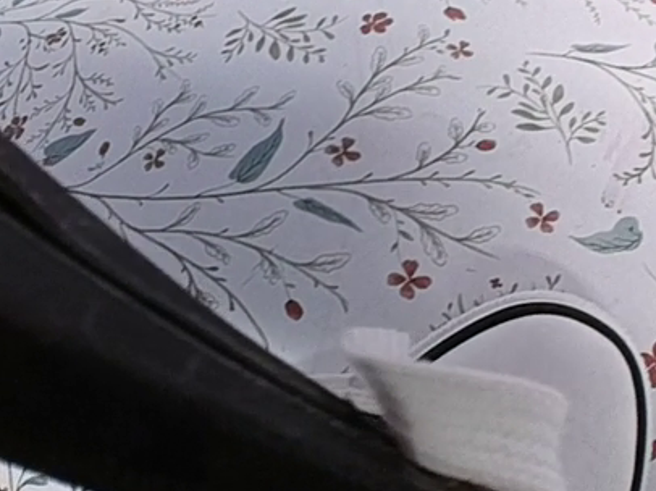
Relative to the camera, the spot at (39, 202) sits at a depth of 4.4 cm.
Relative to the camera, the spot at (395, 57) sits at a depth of 24.0 cm.
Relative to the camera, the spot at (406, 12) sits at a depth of 25.3 cm.
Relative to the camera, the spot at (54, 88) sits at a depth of 28.4 cm.
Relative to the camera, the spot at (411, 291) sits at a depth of 18.9 cm.
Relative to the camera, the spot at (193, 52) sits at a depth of 27.0 cm.
